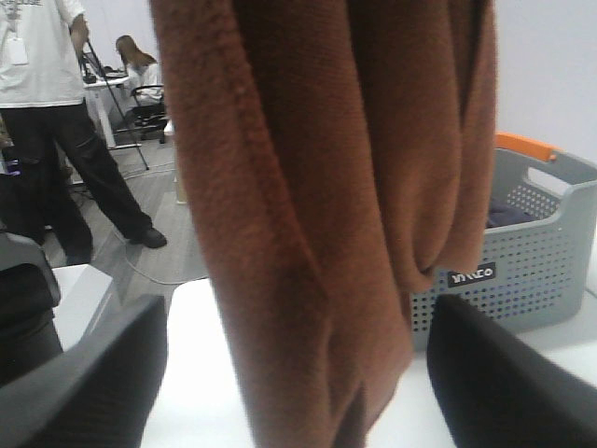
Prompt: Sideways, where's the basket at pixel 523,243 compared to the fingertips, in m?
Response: Right by 0.240 metres

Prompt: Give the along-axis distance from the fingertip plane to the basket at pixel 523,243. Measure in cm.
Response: 33.7 centimetres

